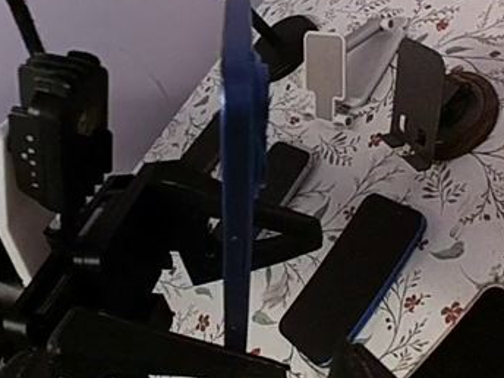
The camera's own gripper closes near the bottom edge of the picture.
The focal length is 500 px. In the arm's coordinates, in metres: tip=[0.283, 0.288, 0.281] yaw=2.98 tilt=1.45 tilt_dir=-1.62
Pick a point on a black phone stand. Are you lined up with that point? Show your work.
Black phone stand: pixel (449, 132)
Where the gripper would land if lowered straight down: below the picture
Gap right in the picture ~ 0.074 m
Gap up in the picture ~ 0.260 m
Picture right, in the arm's axes = (cos(yaw), sin(yaw)) = (cos(2.98), sin(2.98)) = (-0.987, 0.161)
Picture up, in the arm's axes = (-sin(yaw), cos(yaw)) = (-0.161, -0.987)
Move = gap right * picture right + gap up * picture up = 0.074 * (-0.987, 0.161) + 0.260 * (-0.161, -0.987) = (-0.115, -0.245) m
Target = tip + move = (0.283, 0.288) + (-0.115, -0.245) = (0.168, 0.043) m
Length of the move = sqrt((-0.115)**2 + (-0.245)**2) = 0.271 m
Lined up (within 0.02 m)? 0.271 >= 0.02, so no
